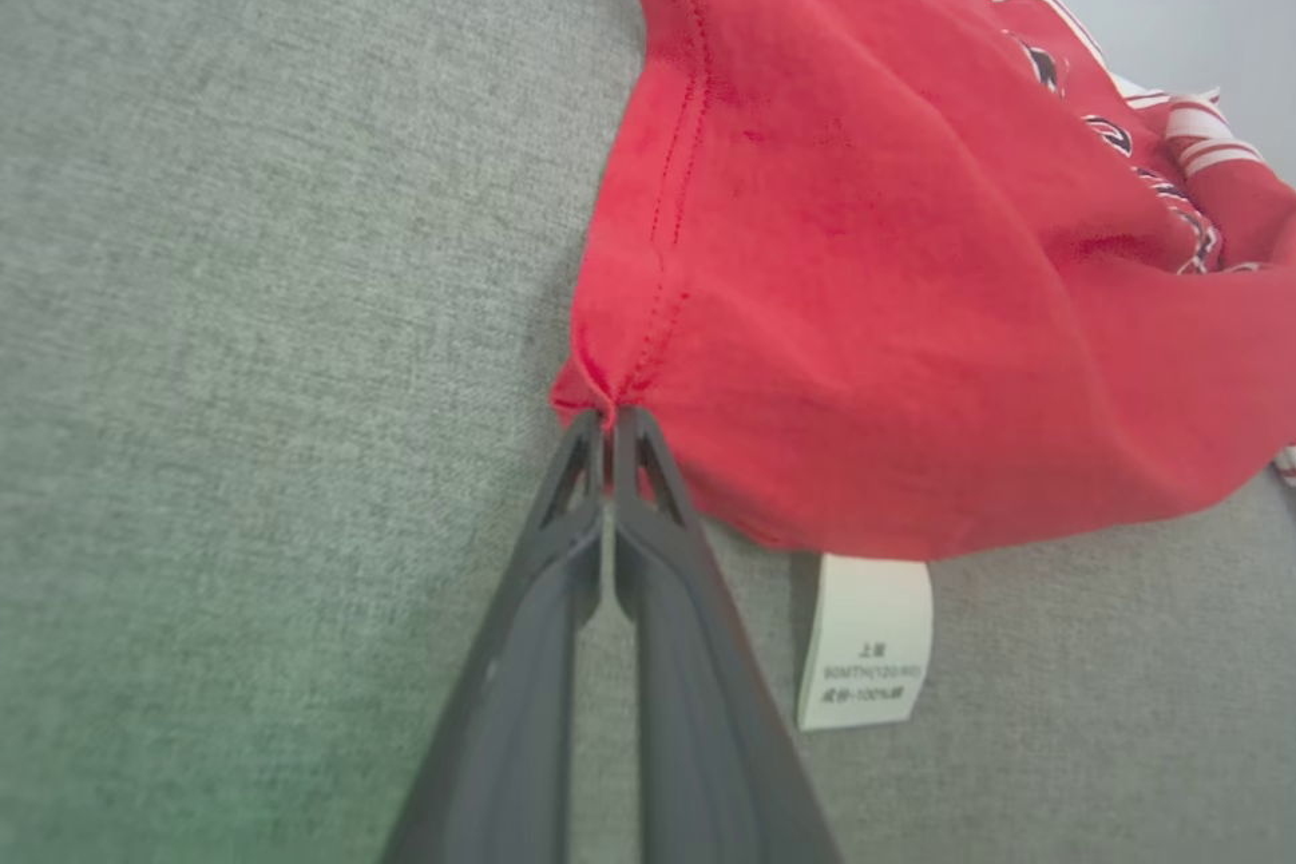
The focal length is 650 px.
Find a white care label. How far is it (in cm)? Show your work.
Pixel: (867, 638)
Edge pixels: (859, 726), (876, 559)
Size in the image = sqrt((876 - 859)^2 + (726 - 559)^2) = 168 px
True size ≈ 3.1 cm
Depth = focal length * true size / size in the image = 650 * 3.1 / 168 = 12.0 cm
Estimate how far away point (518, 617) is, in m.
0.070
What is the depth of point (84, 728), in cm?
7.7
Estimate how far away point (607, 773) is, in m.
0.098
